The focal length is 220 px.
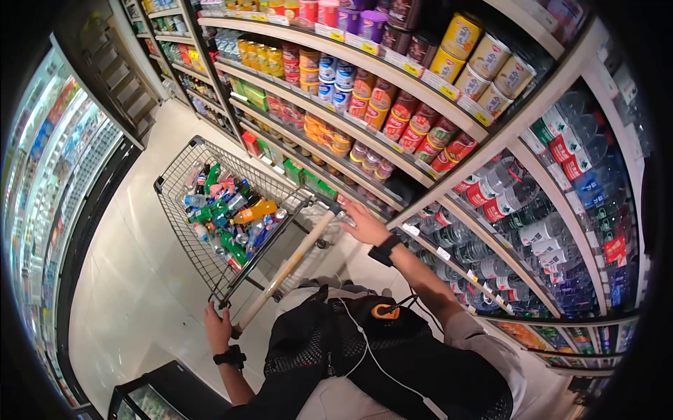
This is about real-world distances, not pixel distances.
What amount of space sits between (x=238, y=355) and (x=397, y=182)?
870 mm

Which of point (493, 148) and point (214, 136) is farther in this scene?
point (214, 136)

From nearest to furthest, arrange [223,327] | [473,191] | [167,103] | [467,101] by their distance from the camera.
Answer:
1. [467,101]
2. [223,327]
3. [473,191]
4. [167,103]

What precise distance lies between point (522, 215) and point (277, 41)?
3.371 feet

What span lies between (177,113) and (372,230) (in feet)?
7.323

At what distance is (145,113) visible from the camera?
5.204ft

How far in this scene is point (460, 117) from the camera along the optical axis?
1.272 ft

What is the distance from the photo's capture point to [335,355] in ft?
0.775

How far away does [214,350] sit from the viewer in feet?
1.223

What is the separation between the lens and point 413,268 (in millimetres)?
440

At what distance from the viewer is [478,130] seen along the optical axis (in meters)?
0.378

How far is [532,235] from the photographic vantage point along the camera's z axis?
488 millimetres

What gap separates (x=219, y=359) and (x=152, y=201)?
160.2cm

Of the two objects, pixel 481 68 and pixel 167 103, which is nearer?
pixel 481 68

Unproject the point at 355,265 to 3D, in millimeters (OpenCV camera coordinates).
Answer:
(177, 413, 1453)

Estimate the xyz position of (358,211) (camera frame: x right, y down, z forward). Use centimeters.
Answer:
(7.4, 1.4, 55.5)

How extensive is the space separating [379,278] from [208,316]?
1189 millimetres

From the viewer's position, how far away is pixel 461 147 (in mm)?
493

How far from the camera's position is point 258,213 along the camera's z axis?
3.305ft

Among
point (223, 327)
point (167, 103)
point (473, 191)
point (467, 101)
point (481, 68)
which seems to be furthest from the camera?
point (167, 103)

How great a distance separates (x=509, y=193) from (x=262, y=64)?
99.7cm

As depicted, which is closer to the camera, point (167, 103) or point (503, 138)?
point (503, 138)

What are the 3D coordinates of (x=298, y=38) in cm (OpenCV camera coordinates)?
(-9.1, -48.3, 47.7)
